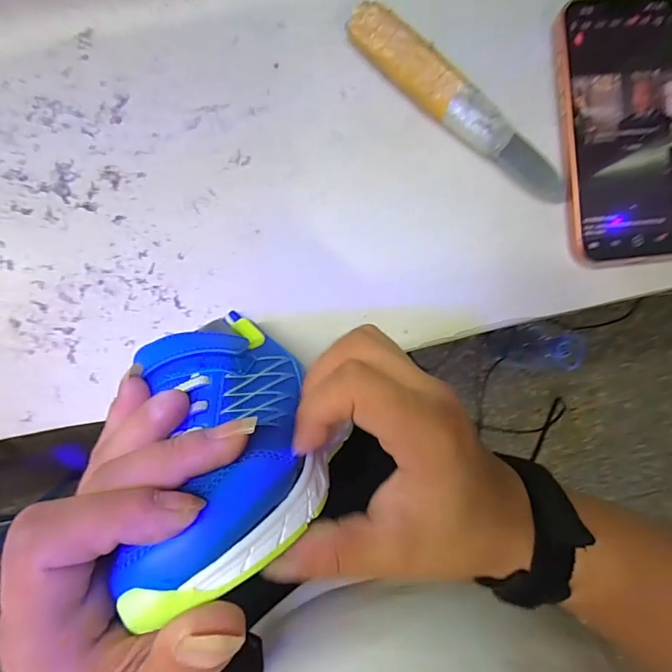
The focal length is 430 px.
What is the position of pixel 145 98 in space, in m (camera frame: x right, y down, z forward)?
(-0.118, -0.148, 0.269)

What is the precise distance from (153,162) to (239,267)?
84 mm

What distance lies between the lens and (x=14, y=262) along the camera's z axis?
0.882ft

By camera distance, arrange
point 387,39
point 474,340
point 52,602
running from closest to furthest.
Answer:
point 52,602, point 387,39, point 474,340

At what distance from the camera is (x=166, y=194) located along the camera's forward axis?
0.896 feet

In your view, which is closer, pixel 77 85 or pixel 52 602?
pixel 52 602

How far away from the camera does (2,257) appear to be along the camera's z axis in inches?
10.56

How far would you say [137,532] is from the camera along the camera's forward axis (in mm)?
132

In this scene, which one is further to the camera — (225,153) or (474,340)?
(474,340)

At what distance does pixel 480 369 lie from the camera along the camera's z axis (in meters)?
1.014

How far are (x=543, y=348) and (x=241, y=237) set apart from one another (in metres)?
0.834

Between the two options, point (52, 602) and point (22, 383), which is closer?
point (52, 602)

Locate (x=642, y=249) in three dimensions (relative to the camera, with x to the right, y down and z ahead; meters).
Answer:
(0.198, -0.056, 0.269)

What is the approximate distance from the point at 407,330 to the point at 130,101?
0.738 ft

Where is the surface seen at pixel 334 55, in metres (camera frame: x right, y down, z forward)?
(0.000, -0.178, 0.271)

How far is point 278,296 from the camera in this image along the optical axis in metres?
0.276

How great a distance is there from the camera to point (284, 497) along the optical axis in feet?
0.557

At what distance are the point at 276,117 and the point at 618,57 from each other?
0.756ft

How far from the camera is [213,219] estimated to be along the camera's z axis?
275 millimetres

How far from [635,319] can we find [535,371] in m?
0.289

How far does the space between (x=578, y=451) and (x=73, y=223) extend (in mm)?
1133

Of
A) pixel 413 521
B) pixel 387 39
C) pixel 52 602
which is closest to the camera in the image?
pixel 52 602

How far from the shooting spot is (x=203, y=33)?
267 millimetres
